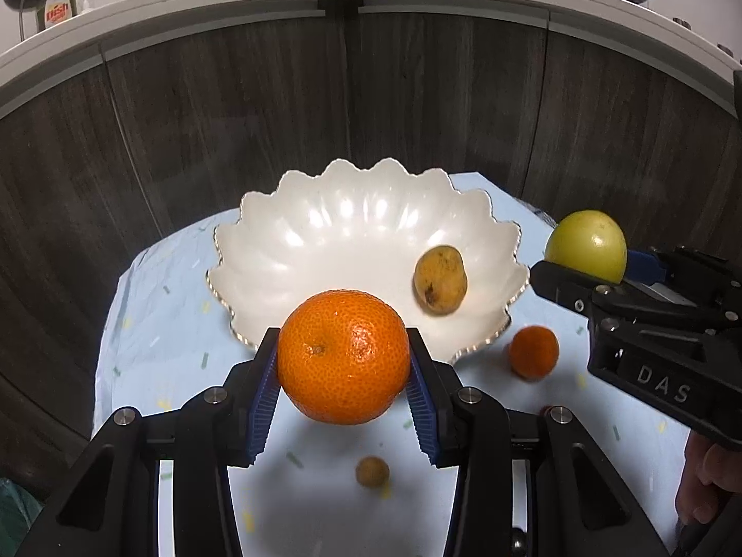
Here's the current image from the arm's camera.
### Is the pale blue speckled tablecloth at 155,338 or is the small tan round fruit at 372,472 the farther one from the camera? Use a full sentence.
Comparing the small tan round fruit at 372,472 and the pale blue speckled tablecloth at 155,338, the more distant object is the pale blue speckled tablecloth.

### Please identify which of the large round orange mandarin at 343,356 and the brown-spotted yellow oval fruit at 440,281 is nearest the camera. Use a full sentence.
In the depth comparison of the large round orange mandarin at 343,356 and the brown-spotted yellow oval fruit at 440,281, the closer one is the large round orange mandarin.

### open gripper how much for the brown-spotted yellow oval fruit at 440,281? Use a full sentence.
The real-world width of the brown-spotted yellow oval fruit at 440,281 is close to 2.0 inches.

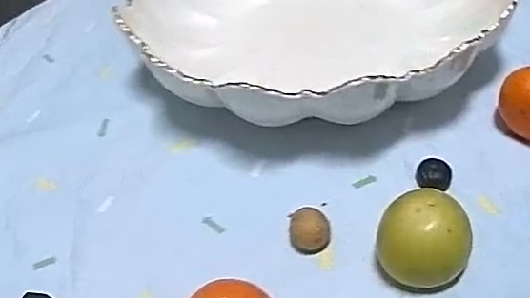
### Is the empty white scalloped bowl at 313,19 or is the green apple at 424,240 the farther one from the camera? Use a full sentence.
Comparing the green apple at 424,240 and the empty white scalloped bowl at 313,19, the more distant object is the empty white scalloped bowl.

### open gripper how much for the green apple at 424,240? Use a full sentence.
The real-world width of the green apple at 424,240 is close to 1.8 inches.

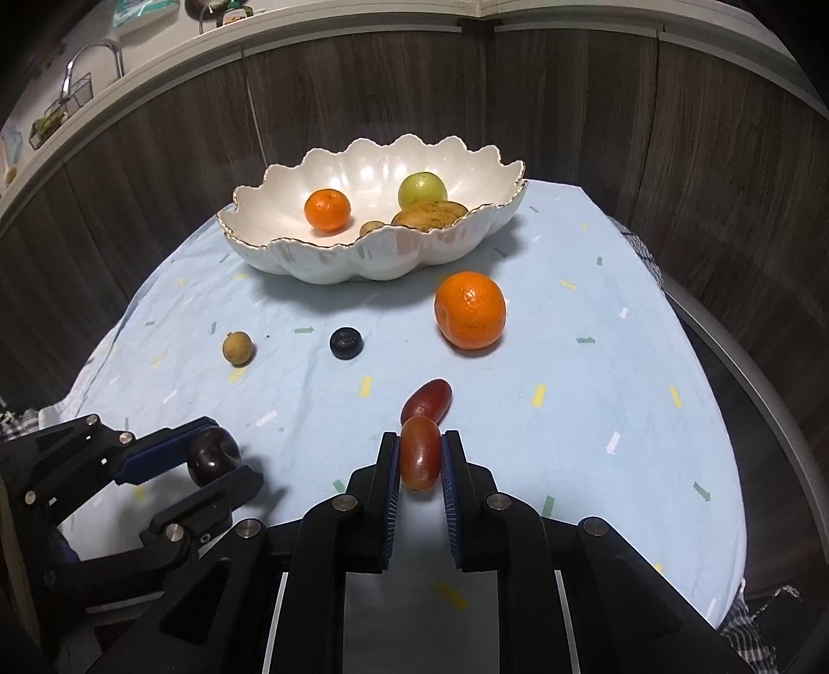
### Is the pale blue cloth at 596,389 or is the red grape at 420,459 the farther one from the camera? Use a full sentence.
Comparing the red grape at 420,459 and the pale blue cloth at 596,389, the more distant object is the pale blue cloth.

